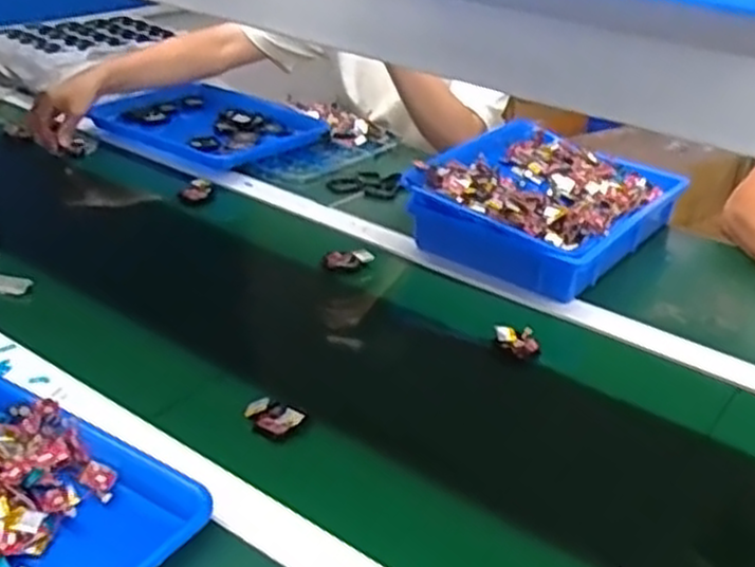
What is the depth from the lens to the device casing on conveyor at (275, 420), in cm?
71.4
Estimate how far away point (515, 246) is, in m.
1.031
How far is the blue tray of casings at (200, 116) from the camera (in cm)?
132.7
